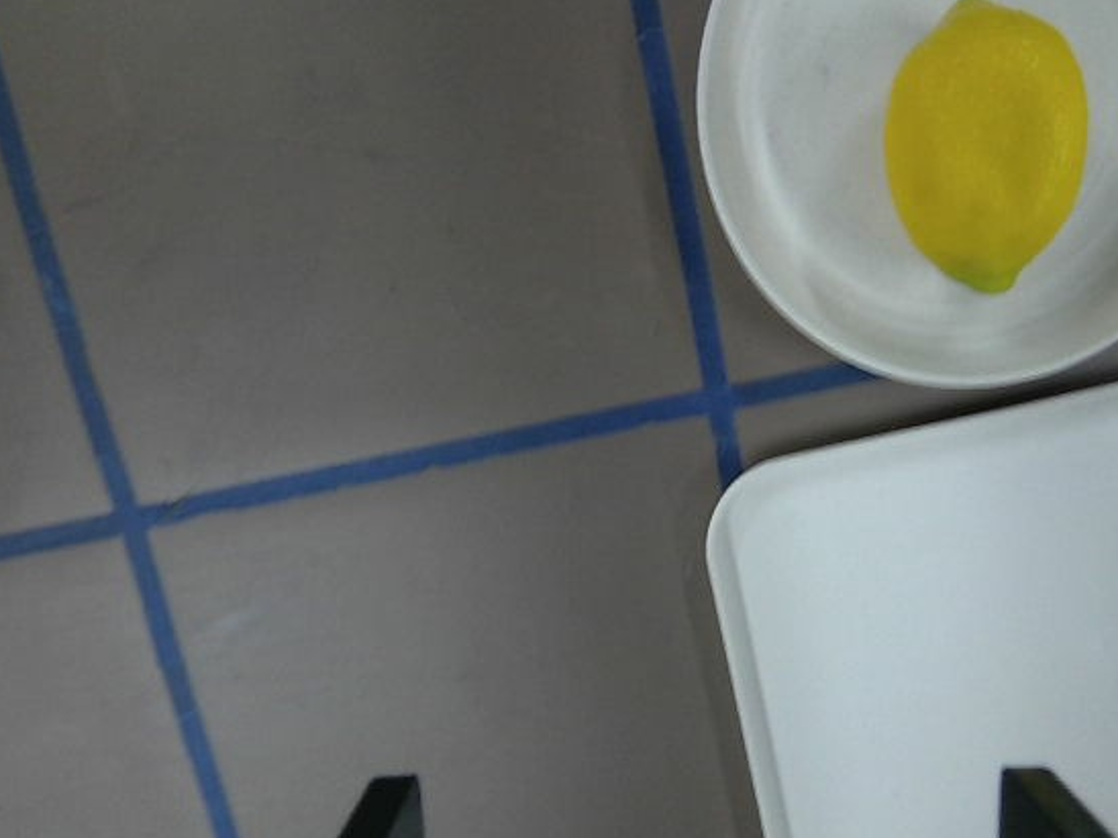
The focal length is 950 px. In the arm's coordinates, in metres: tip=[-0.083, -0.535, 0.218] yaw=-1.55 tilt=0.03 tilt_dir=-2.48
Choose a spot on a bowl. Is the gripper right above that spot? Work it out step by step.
Bowl: pixel (808, 41)
Spot straight below the gripper: (657, 522)
Offset right in the image ≈ 0.057 m
Offset up in the image ≈ 0.178 m
Image right, in the arm's axes = (cos(yaw), sin(yaw)) = (cos(-1.55), sin(-1.55)) = (0.021, -1.000)
Image up, in the arm's axes = (-sin(yaw), cos(yaw)) = (1.000, 0.021)
Move = offset right × image right + offset up × image up = 0.057 × (0.021, -1.000) + 0.178 × (1.000, 0.021) = (0.179, -0.053) m
New position = tip + move = (-0.083, -0.535) + (0.179, -0.053) = (0.096, -0.588) m
Length of the move = √(0.179² + (-0.053)²) = 0.187 m
Lined up (within 0.02 m)? 0.187 ≥ 0.02, so no
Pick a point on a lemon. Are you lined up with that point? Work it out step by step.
Lemon: pixel (986, 129)
Spot straight below the gripper: (657, 522)
Offset right in the image ≈ 0.103 m
Offset up in the image ≈ 0.137 m
Image right, in the arm's axes = (cos(yaw), sin(yaw)) = (cos(-1.55), sin(-1.55)) = (0.021, -1.000)
Image up, in the arm's axes = (-sin(yaw), cos(yaw)) = (1.000, 0.021)
Move = offset right × image right + offset up × image up = 0.103 × (0.021, -1.000) + 0.137 × (1.000, 0.021) = (0.139, -0.100) m
New position = tip + move = (-0.083, -0.535) + (0.139, -0.100) = (0.056, -0.635) m
Length of the move = √(0.139² + (-0.100)²) = 0.171 m
Lined up (within 0.02 m)? 0.171 ≥ 0.02, so no
